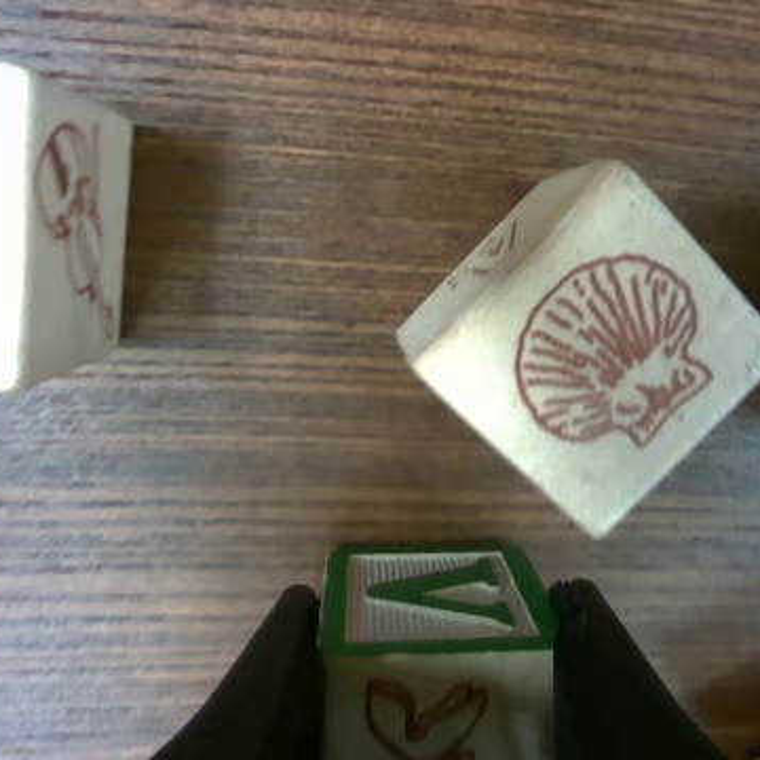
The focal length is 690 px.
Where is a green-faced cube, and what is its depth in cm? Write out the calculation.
Location: (438, 615)
Edge pixels: (324, 651), (552, 651)
Span in the image = 552 - 324 = 228 px
Physical span ~ 2.6 cm
Distance from the camera = focal length * physical span / span in the image = 690 * 2.6 / 228 = 7.9 cm
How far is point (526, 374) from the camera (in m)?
0.072
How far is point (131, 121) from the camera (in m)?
0.091
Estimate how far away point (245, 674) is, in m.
0.068
